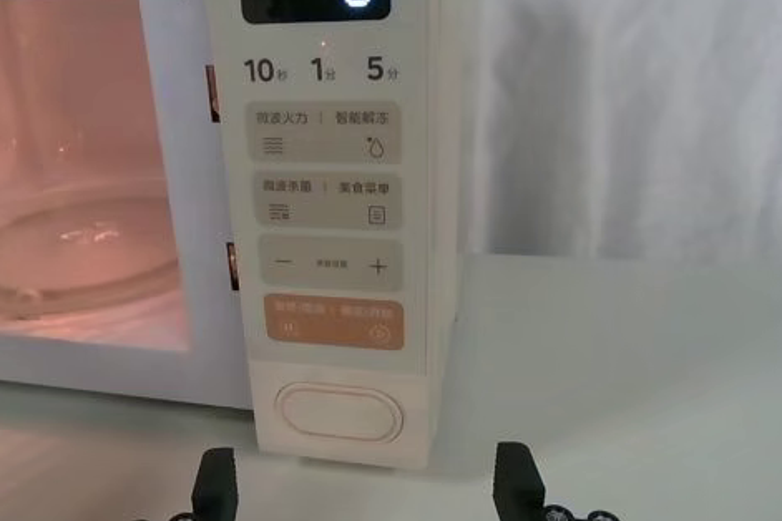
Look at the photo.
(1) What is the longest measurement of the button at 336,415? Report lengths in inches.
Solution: It's 2.2 inches long.
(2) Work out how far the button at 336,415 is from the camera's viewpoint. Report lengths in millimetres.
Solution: Its depth is about 290 millimetres.
